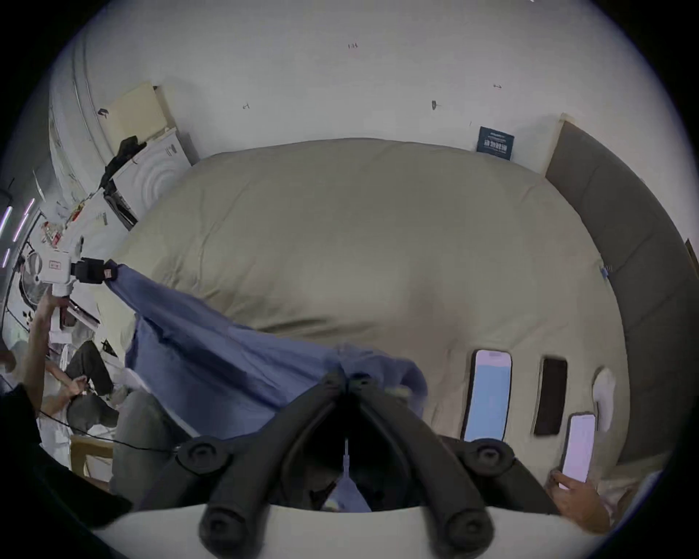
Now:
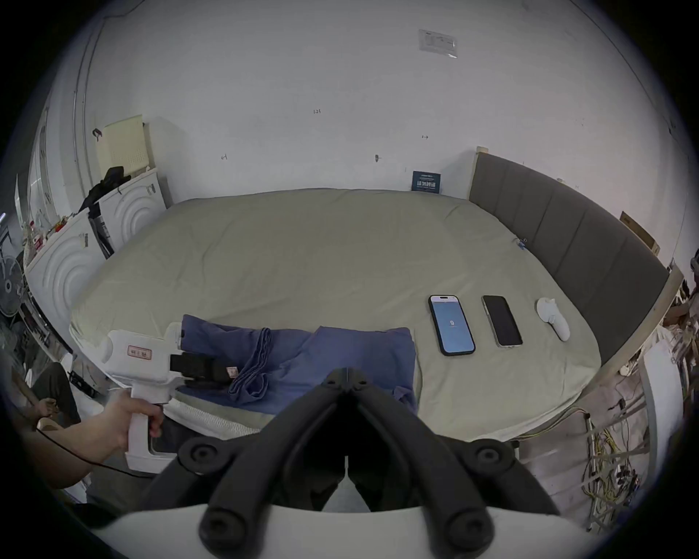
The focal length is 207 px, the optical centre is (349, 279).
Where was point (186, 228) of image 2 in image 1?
[201, 195]
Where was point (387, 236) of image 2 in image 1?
[439, 225]
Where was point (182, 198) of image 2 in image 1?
[208, 154]
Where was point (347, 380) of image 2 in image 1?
on the gripper
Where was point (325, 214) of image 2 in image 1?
[360, 179]
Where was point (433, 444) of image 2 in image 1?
on the gripper
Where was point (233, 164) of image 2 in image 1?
[258, 113]
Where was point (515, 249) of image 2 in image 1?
[596, 279]
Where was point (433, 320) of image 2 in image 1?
[467, 393]
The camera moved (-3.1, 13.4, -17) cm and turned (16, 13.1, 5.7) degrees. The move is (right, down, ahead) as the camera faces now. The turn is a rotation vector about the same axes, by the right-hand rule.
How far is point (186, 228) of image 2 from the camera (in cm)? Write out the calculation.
In image 1: (201, 195)
Lens distortion: too large to triangulate
Depth by eye ≈ 74.7 cm
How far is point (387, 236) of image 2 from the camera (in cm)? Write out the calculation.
In image 1: (439, 225)
Lens distortion: too large to triangulate
Depth by eye ≈ 64.9 cm
